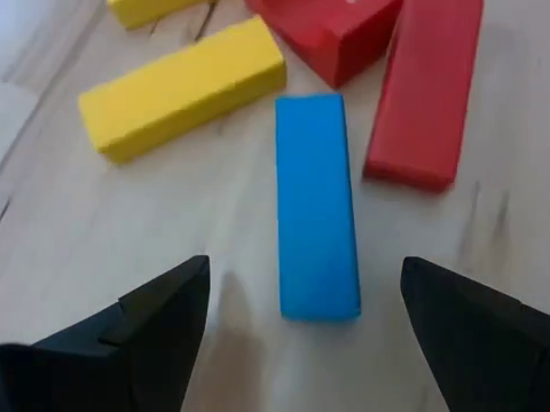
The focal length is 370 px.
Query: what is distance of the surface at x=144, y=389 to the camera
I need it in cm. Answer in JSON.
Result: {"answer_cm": 6}
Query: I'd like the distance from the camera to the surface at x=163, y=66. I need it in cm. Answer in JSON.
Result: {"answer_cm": 14}
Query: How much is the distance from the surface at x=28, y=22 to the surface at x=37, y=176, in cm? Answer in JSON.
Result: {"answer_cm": 8}
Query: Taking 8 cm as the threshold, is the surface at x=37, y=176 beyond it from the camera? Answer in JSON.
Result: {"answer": true}
